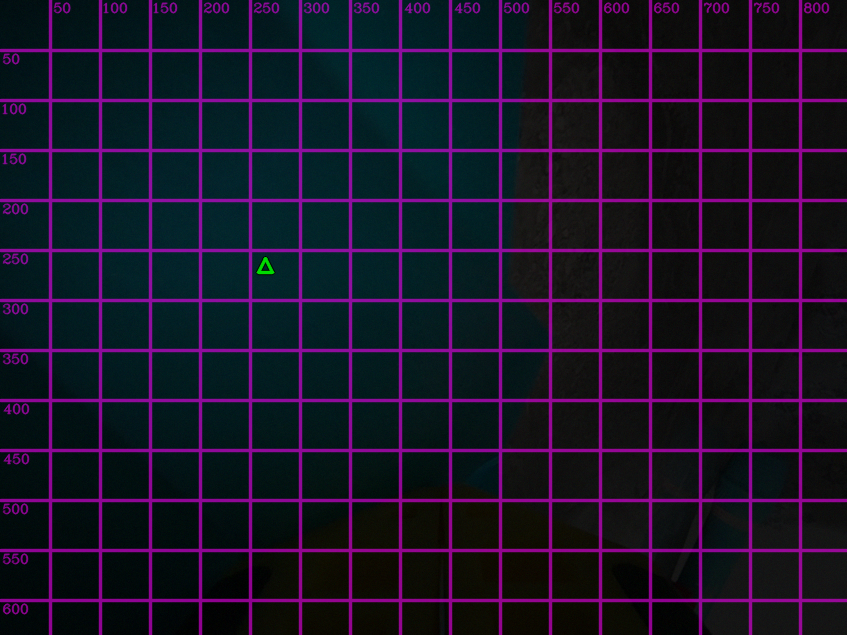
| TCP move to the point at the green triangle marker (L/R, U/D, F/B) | left by 2 centimeters, up by 5 centimeters, back by 2 centimeters |
